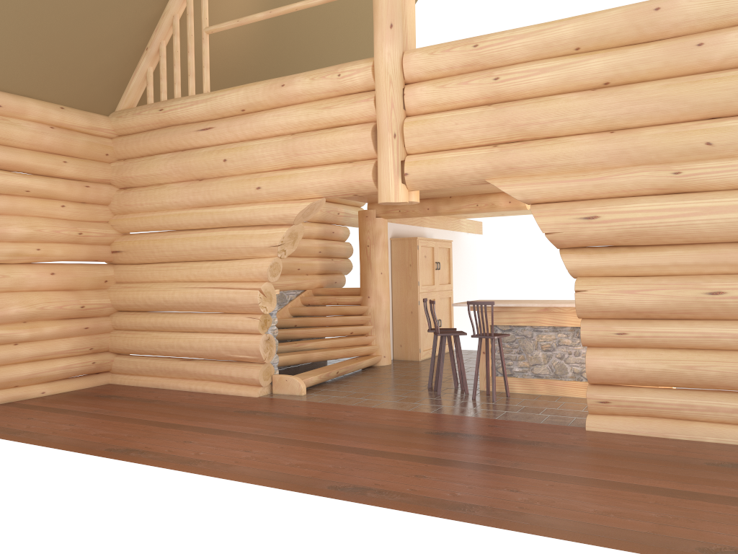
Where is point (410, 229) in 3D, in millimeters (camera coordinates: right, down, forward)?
(876, -1013, 13512)

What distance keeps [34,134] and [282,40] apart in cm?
501

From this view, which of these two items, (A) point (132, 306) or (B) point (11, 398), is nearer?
(B) point (11, 398)

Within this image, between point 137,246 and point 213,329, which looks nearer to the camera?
point 213,329

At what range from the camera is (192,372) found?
9676 mm

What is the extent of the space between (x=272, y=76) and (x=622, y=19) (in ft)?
25.2

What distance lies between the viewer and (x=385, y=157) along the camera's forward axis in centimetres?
793

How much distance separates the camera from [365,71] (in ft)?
26.9

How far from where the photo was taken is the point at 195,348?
960cm

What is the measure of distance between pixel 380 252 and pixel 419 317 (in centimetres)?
154

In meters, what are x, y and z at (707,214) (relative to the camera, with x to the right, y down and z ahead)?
(3.31, -0.61, 6.25)

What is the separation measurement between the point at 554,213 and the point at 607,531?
3690 millimetres

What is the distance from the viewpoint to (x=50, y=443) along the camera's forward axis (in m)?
6.73

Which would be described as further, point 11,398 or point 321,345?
point 321,345

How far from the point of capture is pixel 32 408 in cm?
857

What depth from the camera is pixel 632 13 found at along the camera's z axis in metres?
6.64

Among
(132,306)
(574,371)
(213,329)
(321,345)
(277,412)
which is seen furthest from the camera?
(321,345)

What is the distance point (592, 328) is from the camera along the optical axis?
6.86 meters

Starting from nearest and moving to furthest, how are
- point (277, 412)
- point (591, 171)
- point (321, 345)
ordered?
point (591, 171)
point (277, 412)
point (321, 345)

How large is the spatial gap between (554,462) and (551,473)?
323 millimetres

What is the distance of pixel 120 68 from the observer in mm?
10140

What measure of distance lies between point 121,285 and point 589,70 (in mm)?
7756

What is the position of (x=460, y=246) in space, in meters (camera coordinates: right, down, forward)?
(2.31, -0.77, 16.10)
